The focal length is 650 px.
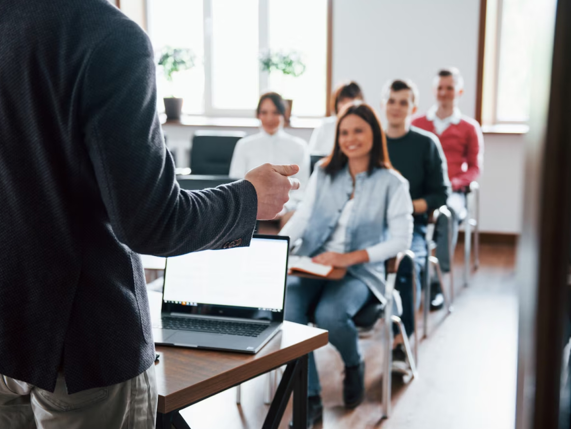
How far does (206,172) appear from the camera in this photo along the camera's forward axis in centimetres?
517

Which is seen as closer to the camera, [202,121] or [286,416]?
[286,416]

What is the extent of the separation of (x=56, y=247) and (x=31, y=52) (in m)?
0.26

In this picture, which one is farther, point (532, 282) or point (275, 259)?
point (275, 259)

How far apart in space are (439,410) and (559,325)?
244cm

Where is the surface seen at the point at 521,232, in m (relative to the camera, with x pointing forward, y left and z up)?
(0.51, -0.18, -0.01)

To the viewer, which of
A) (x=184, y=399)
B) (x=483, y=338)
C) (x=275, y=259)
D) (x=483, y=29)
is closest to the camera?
(x=184, y=399)

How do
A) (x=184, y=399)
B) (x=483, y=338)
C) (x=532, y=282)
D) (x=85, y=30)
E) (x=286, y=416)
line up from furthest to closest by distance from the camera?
1. (x=483, y=338)
2. (x=286, y=416)
3. (x=184, y=399)
4. (x=85, y=30)
5. (x=532, y=282)

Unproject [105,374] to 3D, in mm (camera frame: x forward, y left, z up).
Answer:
(924, 256, -227)

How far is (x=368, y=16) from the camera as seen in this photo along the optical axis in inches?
248

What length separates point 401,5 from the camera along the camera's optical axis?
6.18 meters

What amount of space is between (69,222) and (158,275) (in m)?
2.73

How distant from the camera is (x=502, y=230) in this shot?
6.15m

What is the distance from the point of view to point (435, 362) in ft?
11.0

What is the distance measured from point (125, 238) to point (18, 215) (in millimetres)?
163

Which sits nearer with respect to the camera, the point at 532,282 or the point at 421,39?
the point at 532,282

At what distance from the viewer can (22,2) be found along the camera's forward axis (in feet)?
2.80

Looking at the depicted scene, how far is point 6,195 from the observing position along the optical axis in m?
0.90

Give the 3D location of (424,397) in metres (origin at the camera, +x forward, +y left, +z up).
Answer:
(2.92, -0.62, -0.81)

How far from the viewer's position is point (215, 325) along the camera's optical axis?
1655 millimetres

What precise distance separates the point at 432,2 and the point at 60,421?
5851 millimetres

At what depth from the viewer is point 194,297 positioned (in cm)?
176

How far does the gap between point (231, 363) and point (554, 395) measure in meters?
0.98
